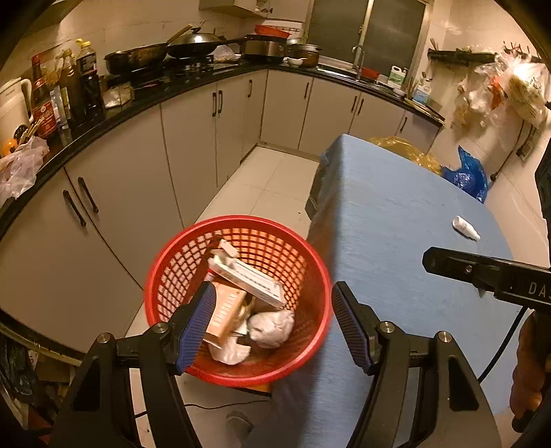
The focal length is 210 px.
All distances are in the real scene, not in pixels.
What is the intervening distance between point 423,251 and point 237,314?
1.031 feet

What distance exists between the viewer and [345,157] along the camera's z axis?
17.69 inches

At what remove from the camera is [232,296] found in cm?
24.8

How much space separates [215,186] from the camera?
4.213 ft

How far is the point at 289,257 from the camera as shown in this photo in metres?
0.280

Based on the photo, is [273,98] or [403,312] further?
[273,98]

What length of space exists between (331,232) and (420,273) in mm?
162

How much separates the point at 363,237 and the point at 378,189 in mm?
156

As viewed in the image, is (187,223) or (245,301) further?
(187,223)

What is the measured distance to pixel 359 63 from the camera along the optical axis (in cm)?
142.6

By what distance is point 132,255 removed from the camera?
0.678 metres

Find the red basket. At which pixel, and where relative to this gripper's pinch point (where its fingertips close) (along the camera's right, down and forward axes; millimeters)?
(238, 300), offset (-43, 51, 113)

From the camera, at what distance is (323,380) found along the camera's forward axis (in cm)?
16.4

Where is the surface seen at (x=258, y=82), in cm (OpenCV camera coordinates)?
(-11.2, -103.5, 123.2)

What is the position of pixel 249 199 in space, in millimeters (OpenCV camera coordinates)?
(-164, -200, 1369)

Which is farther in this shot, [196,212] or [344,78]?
[344,78]

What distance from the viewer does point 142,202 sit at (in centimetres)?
65.9

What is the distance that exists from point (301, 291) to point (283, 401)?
148 mm
